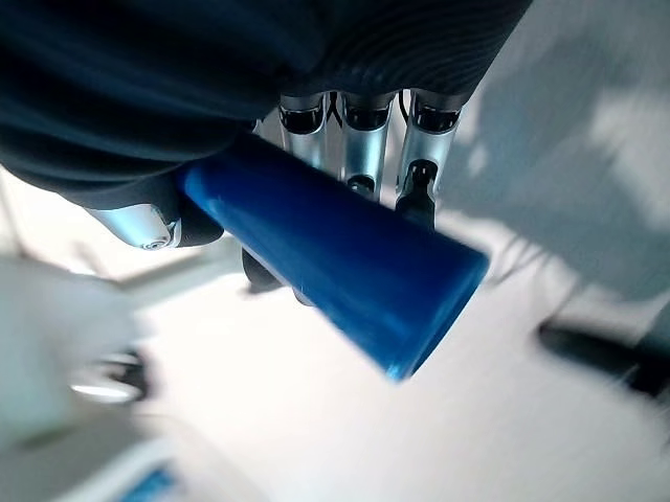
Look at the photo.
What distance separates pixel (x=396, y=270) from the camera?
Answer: Maybe 72 mm.
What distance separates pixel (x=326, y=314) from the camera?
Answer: Maybe 80 mm.
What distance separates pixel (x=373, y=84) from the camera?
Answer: Maybe 78 mm.
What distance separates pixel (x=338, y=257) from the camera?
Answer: Maybe 77 mm.
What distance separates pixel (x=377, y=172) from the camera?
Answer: Maybe 150 mm.
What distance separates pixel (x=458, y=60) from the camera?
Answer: Maybe 74 mm.
